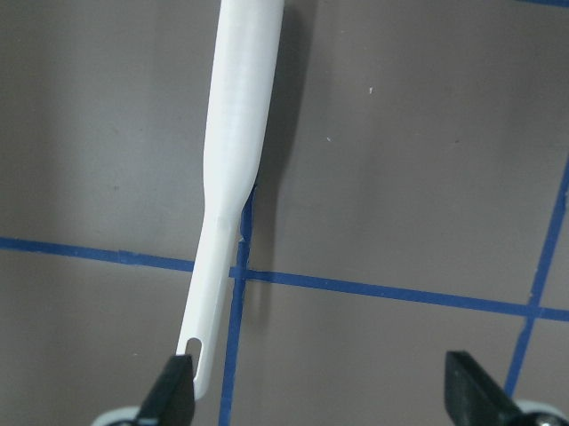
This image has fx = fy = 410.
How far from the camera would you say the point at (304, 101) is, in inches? Approx. 12.2 inches
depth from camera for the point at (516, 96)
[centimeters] Approx. 30.7 centimeters
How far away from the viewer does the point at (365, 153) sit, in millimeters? Approx. 319 millimeters
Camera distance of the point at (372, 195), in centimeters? Approx. 32.6 centimeters
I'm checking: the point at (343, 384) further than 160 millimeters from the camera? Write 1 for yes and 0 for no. 1
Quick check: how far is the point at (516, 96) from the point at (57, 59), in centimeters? Approx. 34.5 centimeters
